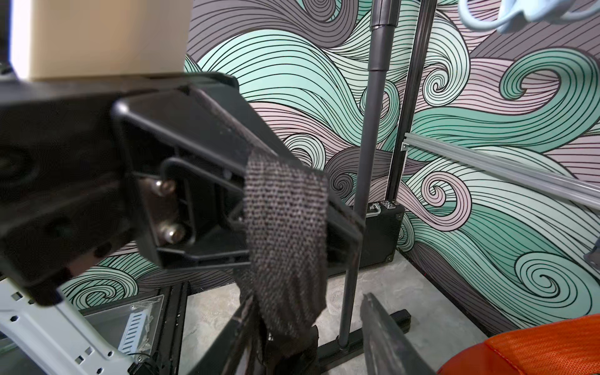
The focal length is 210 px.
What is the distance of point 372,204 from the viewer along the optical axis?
64.8 centimetres

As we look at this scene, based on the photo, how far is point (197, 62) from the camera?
1.477 ft

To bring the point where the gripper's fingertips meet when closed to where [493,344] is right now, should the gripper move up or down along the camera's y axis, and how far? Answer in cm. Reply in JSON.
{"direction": "down", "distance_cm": 10.9}

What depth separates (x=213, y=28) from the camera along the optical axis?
17.23 inches

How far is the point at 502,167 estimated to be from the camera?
486 millimetres

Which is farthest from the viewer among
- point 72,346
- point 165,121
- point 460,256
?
point 460,256

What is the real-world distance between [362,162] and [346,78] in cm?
37.5

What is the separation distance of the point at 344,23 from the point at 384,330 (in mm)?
633

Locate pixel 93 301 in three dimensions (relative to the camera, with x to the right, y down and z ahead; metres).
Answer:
(-0.560, 0.287, 0.555)

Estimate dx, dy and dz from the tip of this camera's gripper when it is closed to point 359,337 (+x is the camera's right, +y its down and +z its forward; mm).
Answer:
(126, 285, 399)

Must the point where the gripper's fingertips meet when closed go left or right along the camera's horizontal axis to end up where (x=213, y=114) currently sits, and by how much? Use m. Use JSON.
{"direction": "left", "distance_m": 0.032}

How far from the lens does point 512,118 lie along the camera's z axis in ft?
1.537

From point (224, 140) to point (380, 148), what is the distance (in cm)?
74.0

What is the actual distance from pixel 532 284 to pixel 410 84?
0.573m

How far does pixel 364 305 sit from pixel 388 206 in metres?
0.610

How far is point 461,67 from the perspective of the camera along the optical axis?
55.2 cm

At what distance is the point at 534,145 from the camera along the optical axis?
0.440 metres

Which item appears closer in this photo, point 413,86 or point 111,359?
point 111,359

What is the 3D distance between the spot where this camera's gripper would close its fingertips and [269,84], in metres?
0.520

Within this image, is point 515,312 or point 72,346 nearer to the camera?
point 72,346

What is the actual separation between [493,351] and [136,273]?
0.744 meters

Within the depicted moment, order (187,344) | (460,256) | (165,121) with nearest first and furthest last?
(165,121) < (187,344) < (460,256)

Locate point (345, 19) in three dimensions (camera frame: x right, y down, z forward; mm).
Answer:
(100, -388, 529)

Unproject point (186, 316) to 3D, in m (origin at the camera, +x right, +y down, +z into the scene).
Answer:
(-0.311, 0.320, 0.549)

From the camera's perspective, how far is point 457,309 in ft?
1.953

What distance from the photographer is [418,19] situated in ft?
1.991

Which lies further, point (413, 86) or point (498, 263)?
point (413, 86)
